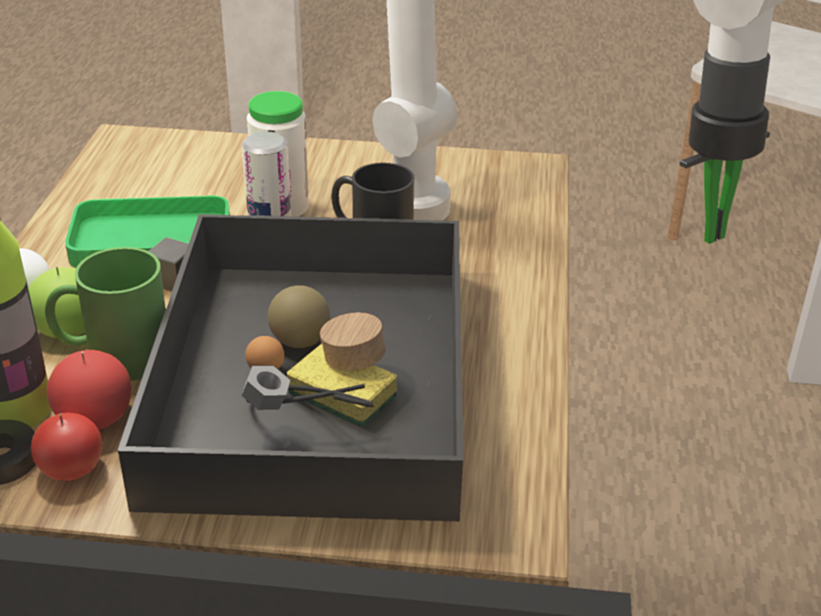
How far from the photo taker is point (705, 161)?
3.755 ft

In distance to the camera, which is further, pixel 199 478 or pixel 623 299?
pixel 623 299

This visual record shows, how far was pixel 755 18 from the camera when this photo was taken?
1041mm

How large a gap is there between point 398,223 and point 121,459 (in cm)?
45.6

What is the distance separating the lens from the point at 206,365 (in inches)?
47.69

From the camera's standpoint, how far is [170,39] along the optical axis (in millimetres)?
3950

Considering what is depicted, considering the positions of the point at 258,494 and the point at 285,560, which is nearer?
the point at 285,560

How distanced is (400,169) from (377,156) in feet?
0.794

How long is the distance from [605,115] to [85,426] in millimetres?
2710

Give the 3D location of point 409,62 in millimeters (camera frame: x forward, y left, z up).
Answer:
(1340, 2, 287)

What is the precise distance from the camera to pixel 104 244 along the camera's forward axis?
4.600ft

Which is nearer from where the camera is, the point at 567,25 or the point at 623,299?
the point at 623,299

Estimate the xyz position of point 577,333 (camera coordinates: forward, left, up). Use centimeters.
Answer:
(260.6, -37.9, -5.7)

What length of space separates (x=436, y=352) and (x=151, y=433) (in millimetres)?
316

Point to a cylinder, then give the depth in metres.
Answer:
(352,341), 1.142 metres

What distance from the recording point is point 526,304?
1317 mm

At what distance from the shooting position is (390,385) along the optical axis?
1.154m

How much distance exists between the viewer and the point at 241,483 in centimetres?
101.7
